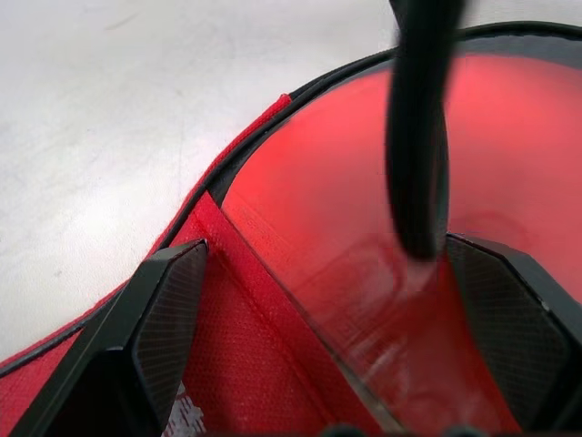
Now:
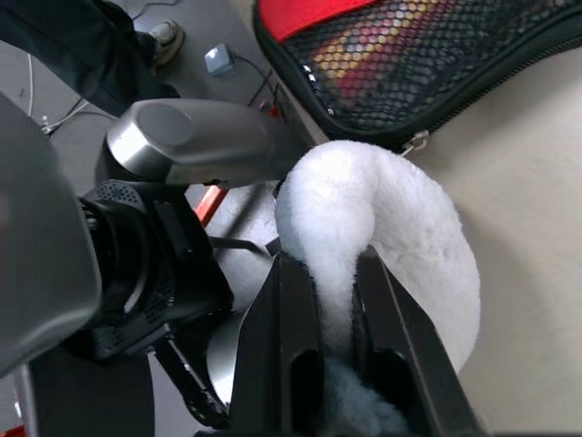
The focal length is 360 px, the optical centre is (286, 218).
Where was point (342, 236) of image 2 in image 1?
moved
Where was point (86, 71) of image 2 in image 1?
out of view
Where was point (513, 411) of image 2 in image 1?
out of view
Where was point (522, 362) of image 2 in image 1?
out of view
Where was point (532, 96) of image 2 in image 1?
out of view
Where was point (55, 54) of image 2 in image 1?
out of view
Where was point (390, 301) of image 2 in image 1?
on the gripper
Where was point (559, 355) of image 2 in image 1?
out of view
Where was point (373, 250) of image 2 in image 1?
on the gripper
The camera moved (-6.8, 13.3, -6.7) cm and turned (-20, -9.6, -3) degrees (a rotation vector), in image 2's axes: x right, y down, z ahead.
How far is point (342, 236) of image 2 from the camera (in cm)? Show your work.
In image 1: it moved, so can't triangulate
Estimated depth ≈ 7.8 cm
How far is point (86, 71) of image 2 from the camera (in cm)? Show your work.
In image 1: out of view, so can't triangulate
Estimated depth ≈ 74.5 cm
